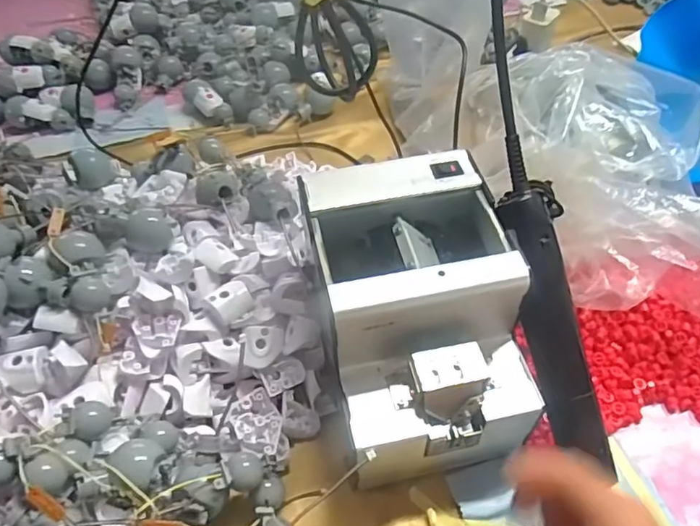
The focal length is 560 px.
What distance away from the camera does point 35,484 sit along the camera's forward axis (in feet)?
1.059

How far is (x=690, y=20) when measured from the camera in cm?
58.7

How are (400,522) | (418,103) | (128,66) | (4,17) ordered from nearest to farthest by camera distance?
1. (400,522)
2. (418,103)
3. (128,66)
4. (4,17)

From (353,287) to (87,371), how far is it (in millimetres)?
209

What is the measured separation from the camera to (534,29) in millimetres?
682

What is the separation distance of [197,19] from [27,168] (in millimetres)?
387

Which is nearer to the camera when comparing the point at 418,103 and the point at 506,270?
the point at 506,270

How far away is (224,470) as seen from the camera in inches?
14.35

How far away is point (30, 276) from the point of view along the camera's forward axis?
0.405 m

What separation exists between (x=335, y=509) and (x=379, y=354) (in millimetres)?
113

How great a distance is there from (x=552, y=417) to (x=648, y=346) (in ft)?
0.442

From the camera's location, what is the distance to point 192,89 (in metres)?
0.710

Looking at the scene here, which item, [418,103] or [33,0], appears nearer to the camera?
[418,103]

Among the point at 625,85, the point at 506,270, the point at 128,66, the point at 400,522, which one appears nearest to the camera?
the point at 506,270

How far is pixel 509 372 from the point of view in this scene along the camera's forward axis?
0.376 metres

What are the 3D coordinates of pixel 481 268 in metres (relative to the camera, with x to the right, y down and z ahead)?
(0.081, 0.004, 0.345)

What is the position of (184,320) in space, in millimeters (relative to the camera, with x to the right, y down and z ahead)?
(-125, 43, 430)

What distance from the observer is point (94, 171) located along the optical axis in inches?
20.88

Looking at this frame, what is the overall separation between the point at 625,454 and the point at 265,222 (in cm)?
34.5

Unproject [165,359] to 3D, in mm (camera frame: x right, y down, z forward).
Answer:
(-138, 72, 427)

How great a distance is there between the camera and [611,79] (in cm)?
47.5

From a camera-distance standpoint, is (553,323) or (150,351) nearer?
(553,323)

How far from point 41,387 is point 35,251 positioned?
0.102m
